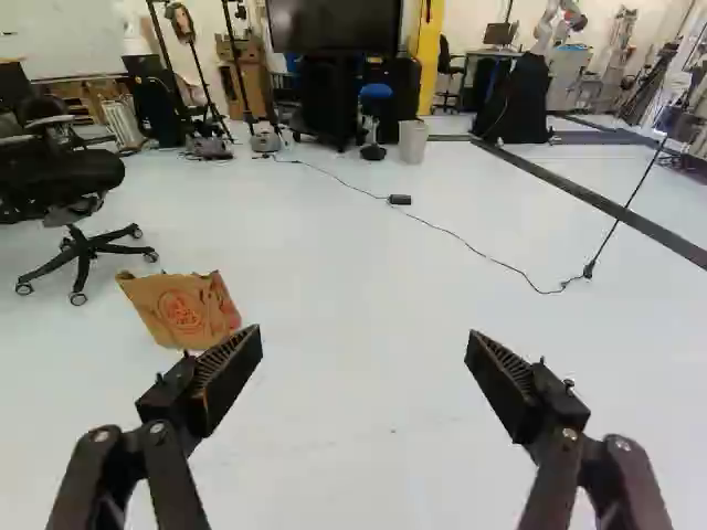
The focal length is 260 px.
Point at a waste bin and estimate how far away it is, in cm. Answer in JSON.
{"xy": [414, 142], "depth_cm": 275.3}
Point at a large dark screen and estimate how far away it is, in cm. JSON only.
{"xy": [334, 24], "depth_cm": 249.9}
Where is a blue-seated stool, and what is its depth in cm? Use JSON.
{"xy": [376, 91], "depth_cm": 238.4}
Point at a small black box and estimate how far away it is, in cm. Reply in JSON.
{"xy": [400, 199], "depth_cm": 213.0}
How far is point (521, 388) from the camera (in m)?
0.125
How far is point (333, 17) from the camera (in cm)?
247.1
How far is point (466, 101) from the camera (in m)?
4.952
